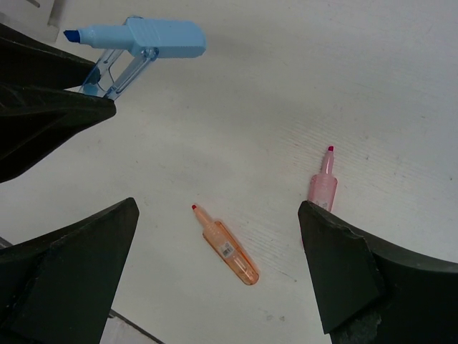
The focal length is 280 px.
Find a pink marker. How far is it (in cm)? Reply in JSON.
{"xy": [323, 183], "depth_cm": 30.2}
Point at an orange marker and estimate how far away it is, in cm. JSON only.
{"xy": [220, 238], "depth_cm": 33.1}
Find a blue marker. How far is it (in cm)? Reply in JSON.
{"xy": [150, 39], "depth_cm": 15.2}
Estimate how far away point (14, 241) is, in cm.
42.8
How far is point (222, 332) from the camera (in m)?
0.342
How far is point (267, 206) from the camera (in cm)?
33.0
